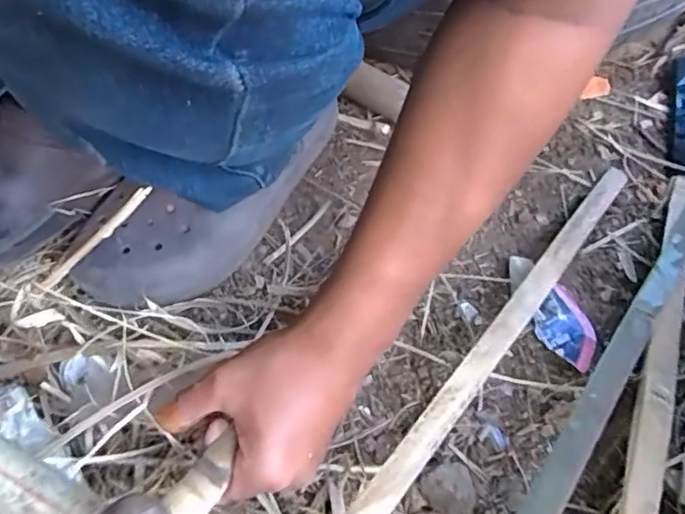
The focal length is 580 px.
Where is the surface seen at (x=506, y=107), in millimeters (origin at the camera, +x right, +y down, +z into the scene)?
(73, -67, 258)

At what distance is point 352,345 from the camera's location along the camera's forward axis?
31.7 cm

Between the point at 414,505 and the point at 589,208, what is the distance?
0.923ft

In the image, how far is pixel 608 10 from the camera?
0.245m

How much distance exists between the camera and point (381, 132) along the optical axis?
557 millimetres

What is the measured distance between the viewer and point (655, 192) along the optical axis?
51.3 centimetres

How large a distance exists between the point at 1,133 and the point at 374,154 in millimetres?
314

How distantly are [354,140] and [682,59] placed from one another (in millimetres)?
354

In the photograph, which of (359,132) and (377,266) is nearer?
(377,266)

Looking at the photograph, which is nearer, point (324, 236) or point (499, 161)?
point (499, 161)

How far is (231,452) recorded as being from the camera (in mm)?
328

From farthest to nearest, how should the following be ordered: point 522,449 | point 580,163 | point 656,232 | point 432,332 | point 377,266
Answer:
point 580,163
point 656,232
point 432,332
point 522,449
point 377,266

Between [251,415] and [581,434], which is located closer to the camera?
[251,415]

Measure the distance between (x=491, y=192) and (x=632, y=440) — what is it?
0.190 metres

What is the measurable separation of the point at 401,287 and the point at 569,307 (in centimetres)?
20.0

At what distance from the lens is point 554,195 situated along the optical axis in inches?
20.64

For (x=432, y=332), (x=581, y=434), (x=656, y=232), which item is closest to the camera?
(x=581, y=434)

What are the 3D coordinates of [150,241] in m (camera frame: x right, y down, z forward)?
(-0.149, -0.012, 0.443)

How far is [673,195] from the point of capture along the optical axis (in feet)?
1.666

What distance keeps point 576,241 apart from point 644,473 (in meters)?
0.181

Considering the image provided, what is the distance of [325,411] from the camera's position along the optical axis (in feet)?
1.064

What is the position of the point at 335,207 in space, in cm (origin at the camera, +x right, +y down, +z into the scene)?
(-0.6, -4.4, 51.0)

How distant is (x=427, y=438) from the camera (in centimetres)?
34.9
